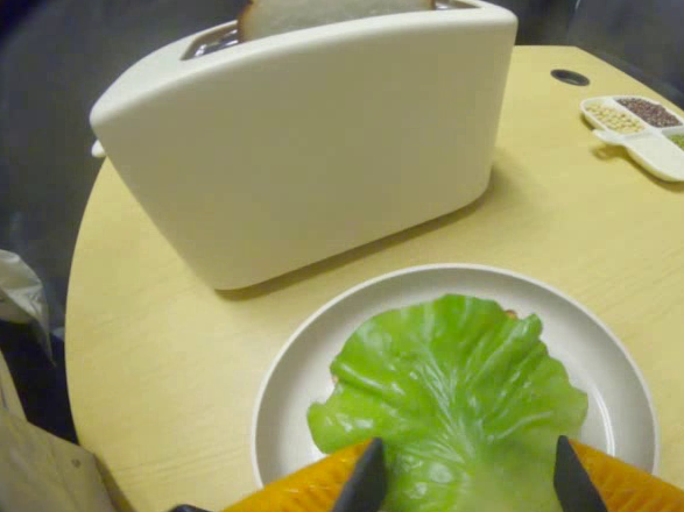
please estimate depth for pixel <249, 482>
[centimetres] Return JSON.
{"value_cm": 17.5}
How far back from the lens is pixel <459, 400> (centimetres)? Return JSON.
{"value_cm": 12.6}
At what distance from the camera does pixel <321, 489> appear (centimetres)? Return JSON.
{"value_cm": 9.9}
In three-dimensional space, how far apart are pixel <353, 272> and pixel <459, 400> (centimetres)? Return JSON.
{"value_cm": 13.4}
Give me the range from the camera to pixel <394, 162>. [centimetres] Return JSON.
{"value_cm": 19.0}
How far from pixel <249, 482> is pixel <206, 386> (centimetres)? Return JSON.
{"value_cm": 7.1}
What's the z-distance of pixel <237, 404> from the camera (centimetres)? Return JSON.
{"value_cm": 20.7}
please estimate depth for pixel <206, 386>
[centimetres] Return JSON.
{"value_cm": 21.8}
